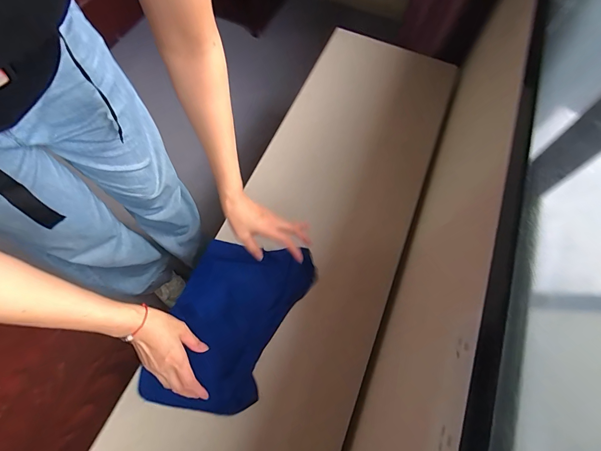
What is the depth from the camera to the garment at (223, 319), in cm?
65.0
